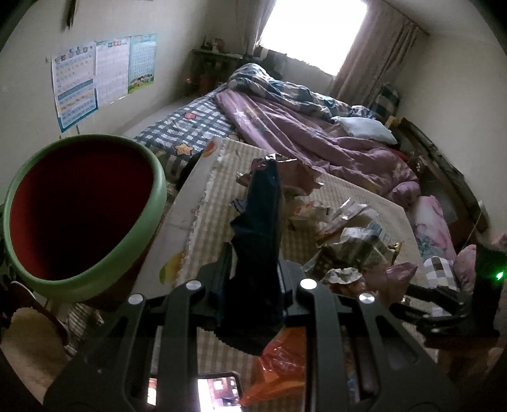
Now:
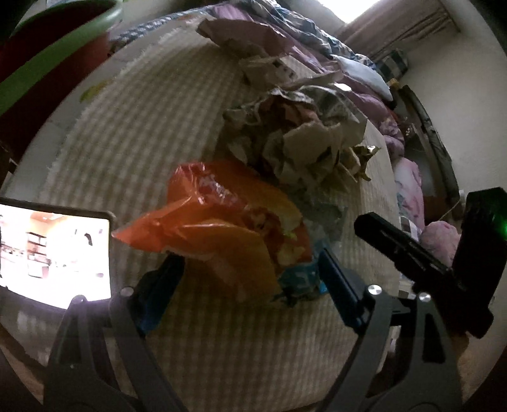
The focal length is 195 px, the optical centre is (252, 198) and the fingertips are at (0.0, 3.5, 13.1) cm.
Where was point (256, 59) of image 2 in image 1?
[299, 211]
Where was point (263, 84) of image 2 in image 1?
[306, 226]
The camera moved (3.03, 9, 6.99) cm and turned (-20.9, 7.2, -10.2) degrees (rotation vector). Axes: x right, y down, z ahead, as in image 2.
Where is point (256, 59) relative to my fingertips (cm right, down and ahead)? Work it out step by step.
In image 1: (299, 211)
Lens distortion: too large to triangulate
Depth by eye: about 18.7 cm
Right of the camera: about 0.4 cm
Down from the camera: about -16.4 cm
Offset = (right, down, depth) - fingertips = (0.4, -16.4, 18.7) - (0.0, 3.5, 13.1) = (0.4, -19.9, 5.6) cm
Between the fingers? no
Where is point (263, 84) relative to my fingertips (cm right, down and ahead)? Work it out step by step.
In image 1: (306, 226)
Lens distortion: too large to triangulate
Depth by eye: about 20.9 cm
Right of the camera: about 1.3 cm
Down from the camera: about -14.0 cm
Offset = (right, down, depth) - fingertips = (1.3, -14.0, 20.9) - (0.0, 3.5, 13.1) = (1.3, -17.5, 7.8) cm
Between the fingers? no
